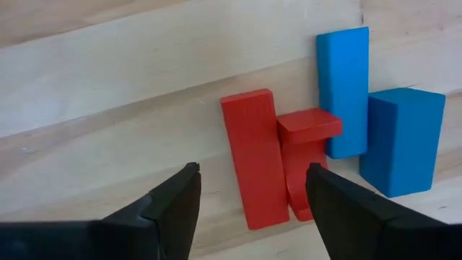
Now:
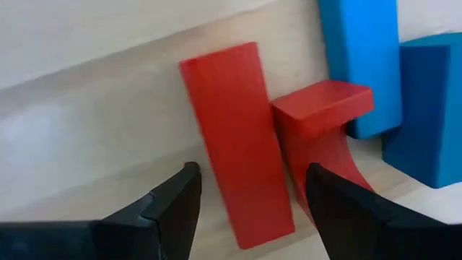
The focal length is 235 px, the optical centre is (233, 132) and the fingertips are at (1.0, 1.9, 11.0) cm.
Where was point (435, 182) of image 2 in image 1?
[388, 193]
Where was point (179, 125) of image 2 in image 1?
[215, 139]
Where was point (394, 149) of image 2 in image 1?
[365, 168]
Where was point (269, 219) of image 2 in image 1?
[272, 209]
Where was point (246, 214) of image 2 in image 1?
[256, 204]
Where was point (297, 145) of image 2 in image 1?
[289, 151]
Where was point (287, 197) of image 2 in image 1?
[285, 194]
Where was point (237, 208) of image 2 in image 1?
[251, 199]
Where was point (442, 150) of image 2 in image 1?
[392, 171]
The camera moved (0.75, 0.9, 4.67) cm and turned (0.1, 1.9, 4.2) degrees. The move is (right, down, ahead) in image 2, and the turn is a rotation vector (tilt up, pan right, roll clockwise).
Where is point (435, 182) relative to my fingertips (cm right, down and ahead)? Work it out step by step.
Match in image 1: (388, 193)
Lens distortion: small
Corrected for the turn = (388, 193) rotated by (-0.1, -1.9, -4.2) degrees = (381, 181)
Disparity in x = 381 - 435 = -54 px
Pixels from centre = 381 - 233 = 148 px
Depth = (focal length * move right - pixels from centre * move ahead) / disparity = (235 * 0.75 - 148 * 4.67) / (-54) = (176.25 - 691.16) / (-54) = -514.91 / (-54) = 9.5 cm
Right of the camera: about 8.4 cm
Down from the camera: about 2.1 cm
Offset = (right, down, depth) - fingertips = (8.4, 2.1, 9.5) - (1.0, 1.9, 11.0) = (7.4, 0.2, -1.5) cm
Between the fingers? no
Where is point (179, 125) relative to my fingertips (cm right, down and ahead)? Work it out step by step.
Match in image 1: (215, 139)
Lens distortion: small
Corrected for the turn = (215, 139) rotated by (-0.1, -1.9, -4.2) degrees = (208, 141)
Disparity in x = 208 - 179 = 29 px
Pixels from centre = 208 - 233 = -25 px
Depth = (focal length * move right - pixels from centre * move ahead) / disparity = (235 * 0.75 - (-25) * 4.67) / 29 = (176.25 - (-116.75)) / 29 = 293 / 29 = 10.1 cm
Right of the camera = (x - centre x) * depth / focal length = (179 - 233) * 10.1 / 235 = -2.3 cm
Down from the camera = (y - centre y) * depth / focal length = (125 - 132) * 10.1 / 235 = -0.3 cm
Offset = (right, down, depth) - fingertips = (-2.3, -0.3, 10.1) - (1.0, 1.9, 11.0) = (-3.3, -2.2, -0.9) cm
Between the fingers? no
